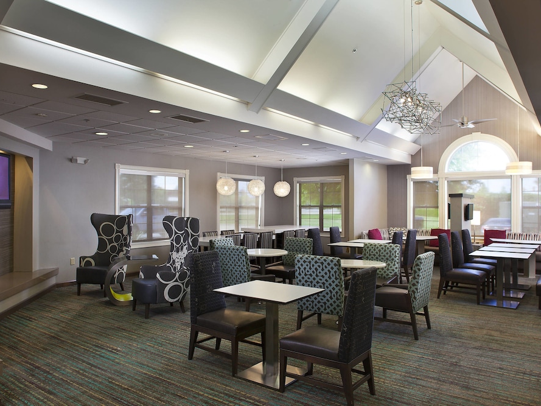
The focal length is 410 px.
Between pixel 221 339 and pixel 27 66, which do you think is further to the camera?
pixel 221 339

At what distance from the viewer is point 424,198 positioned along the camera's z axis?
11.3m

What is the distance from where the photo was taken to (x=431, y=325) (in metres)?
5.04

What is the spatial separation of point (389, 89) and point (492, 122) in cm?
371

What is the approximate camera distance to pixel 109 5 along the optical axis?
3.83 m

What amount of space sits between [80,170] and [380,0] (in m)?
5.95

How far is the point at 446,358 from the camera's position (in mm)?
3947

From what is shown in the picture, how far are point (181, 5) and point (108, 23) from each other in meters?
0.80

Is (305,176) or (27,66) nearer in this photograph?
(27,66)

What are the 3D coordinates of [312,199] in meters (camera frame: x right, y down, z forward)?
(1.24, -0.09, 12.20)

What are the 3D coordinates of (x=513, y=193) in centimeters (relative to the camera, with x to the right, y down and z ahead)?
(580, -22, 988)

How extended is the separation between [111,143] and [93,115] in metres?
2.25

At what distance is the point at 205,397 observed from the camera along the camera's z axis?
313cm

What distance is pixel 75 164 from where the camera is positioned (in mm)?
7546

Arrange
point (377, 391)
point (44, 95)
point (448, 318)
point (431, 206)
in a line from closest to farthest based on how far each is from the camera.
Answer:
point (377, 391), point (44, 95), point (448, 318), point (431, 206)

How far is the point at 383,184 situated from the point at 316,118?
17.4 ft

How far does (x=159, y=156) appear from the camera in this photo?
8.95 metres

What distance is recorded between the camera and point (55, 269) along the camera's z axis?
706 centimetres

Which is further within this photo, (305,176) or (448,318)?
(305,176)

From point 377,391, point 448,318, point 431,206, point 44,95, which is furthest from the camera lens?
point 431,206

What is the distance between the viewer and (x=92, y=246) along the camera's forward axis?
7783 millimetres

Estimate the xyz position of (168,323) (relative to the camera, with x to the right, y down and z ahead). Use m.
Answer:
(-1.27, 1.50, 5.09)

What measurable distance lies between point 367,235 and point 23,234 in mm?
7469
